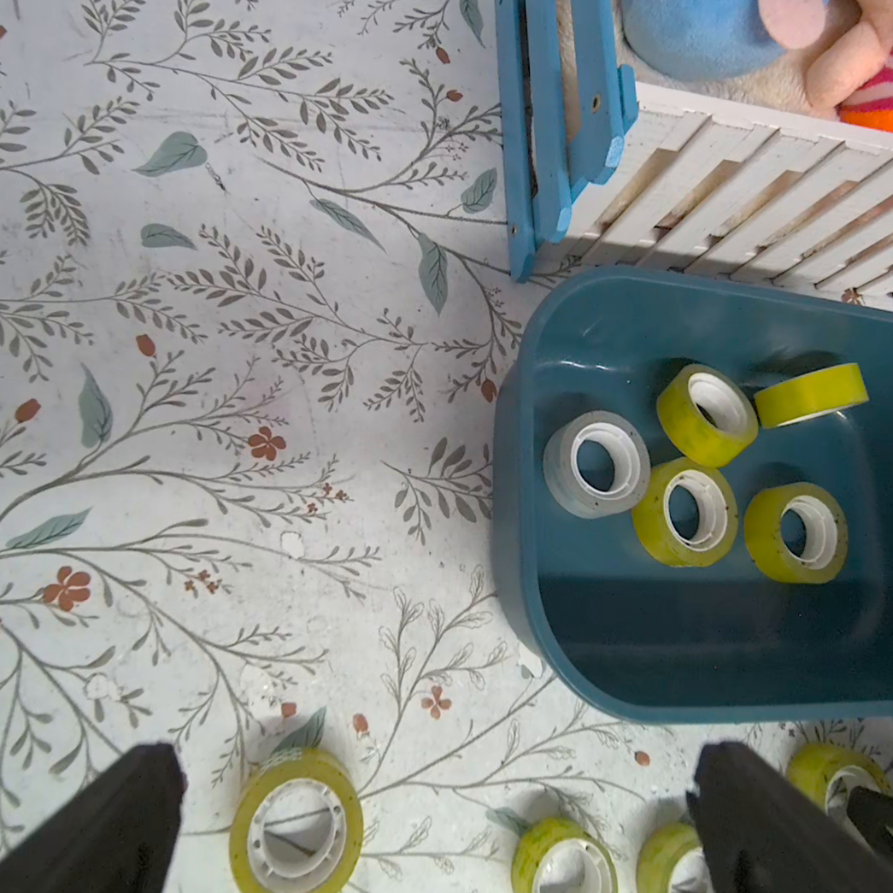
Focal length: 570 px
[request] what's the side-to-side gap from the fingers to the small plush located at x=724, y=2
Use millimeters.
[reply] 113 millimeters right or so.
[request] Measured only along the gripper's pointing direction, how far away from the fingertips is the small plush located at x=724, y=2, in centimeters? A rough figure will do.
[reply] Approx. 23 centimeters.
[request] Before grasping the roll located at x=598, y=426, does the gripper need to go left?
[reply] No
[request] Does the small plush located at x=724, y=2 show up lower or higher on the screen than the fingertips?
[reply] In the picture, the small plush located at x=724, y=2 appears higher than the fingertips.
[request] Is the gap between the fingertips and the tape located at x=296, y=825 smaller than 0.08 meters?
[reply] No
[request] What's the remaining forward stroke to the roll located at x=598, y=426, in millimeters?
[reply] 189 millimeters or so.
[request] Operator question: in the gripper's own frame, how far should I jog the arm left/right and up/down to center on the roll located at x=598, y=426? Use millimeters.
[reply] Move 70 millimeters right and 28 millimeters down.
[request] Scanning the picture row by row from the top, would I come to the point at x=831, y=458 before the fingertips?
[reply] Yes.
